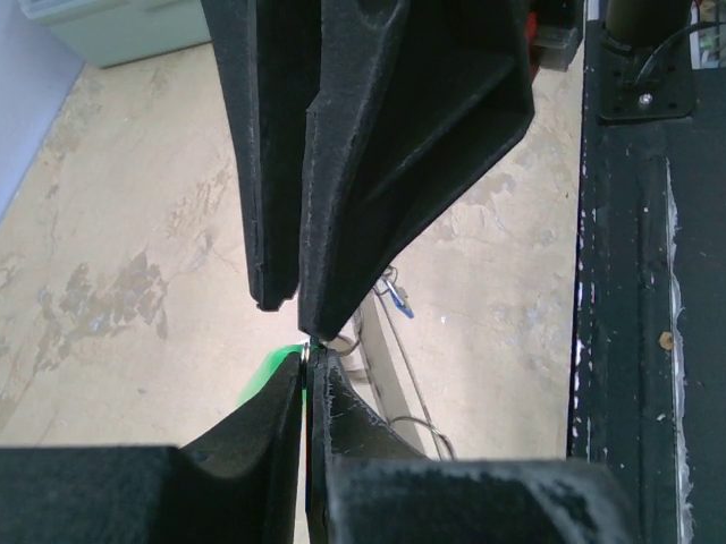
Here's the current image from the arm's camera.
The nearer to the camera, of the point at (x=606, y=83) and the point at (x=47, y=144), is the point at (x=606, y=83).
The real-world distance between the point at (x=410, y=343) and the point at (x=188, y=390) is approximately 20.8 centimetres.
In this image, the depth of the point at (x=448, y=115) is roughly 10.8 centimetres.
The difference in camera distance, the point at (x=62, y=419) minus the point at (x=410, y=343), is 6.5 centimetres.
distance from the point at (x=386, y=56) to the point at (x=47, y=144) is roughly 76.0 centimetres
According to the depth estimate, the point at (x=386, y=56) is 8.3 centimetres from the camera.
